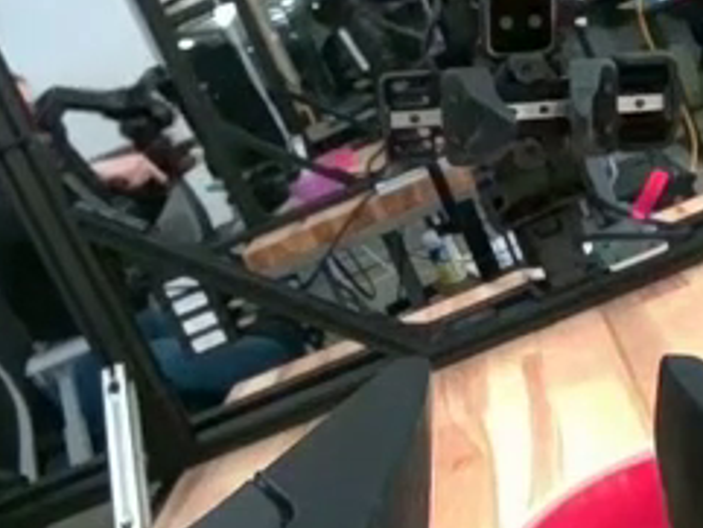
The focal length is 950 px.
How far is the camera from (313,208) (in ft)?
6.35

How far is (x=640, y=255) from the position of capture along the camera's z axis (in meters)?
0.76

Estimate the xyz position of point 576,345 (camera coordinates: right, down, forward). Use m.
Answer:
(0.167, 0.060, 0.694)

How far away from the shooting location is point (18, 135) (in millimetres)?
753

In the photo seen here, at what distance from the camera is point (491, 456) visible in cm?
58.8

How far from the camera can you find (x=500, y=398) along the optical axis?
67.1 cm

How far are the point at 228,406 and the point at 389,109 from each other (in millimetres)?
394

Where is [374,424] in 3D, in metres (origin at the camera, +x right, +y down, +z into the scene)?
(0.002, 0.014, 0.087)

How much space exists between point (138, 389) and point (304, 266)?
1.05m

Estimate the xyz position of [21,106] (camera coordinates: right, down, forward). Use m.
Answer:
(-0.249, -0.121, 0.765)

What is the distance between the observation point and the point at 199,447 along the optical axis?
0.83 meters

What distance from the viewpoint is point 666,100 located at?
57.0cm

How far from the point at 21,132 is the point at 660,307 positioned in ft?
1.63

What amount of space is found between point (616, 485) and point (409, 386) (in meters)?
0.27

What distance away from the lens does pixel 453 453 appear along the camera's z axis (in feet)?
2.03

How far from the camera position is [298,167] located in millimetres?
2158
